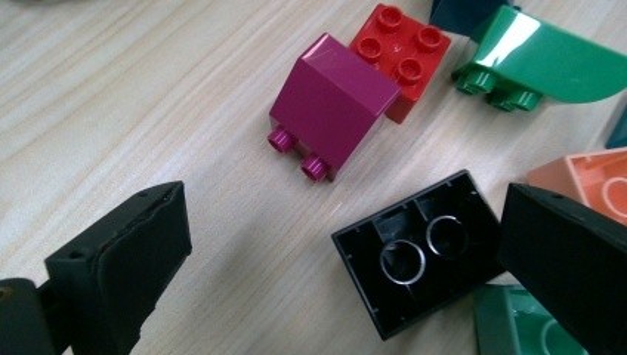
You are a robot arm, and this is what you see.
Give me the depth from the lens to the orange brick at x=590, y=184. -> It's 10.6 cm away.
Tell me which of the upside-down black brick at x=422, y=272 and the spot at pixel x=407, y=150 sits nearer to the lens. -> I'd say the upside-down black brick at x=422, y=272.
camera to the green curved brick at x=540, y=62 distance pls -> 10.5 cm from the camera.
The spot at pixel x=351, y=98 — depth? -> Roughly 9.8 cm.
